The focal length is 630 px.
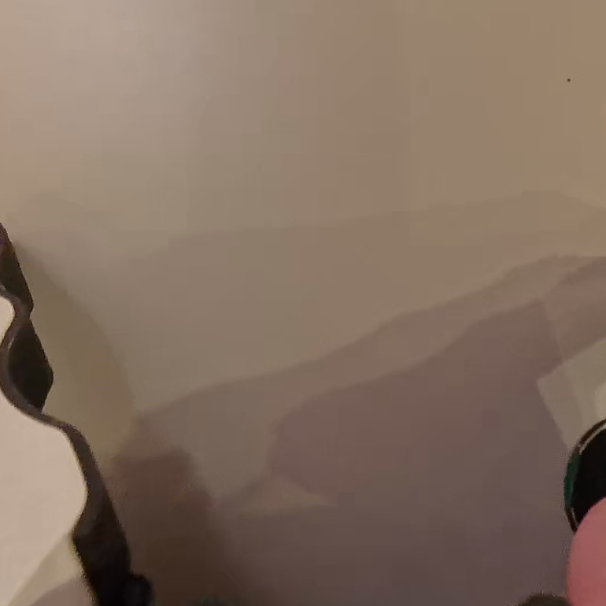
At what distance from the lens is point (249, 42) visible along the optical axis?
156 mm

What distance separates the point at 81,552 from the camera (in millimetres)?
71

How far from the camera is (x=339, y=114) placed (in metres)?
0.152

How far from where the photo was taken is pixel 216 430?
14.3 centimetres

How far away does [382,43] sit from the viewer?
0.507 feet

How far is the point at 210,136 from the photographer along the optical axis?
0.153 m

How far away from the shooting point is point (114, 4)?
0.159 m

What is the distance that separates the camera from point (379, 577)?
13.6 centimetres
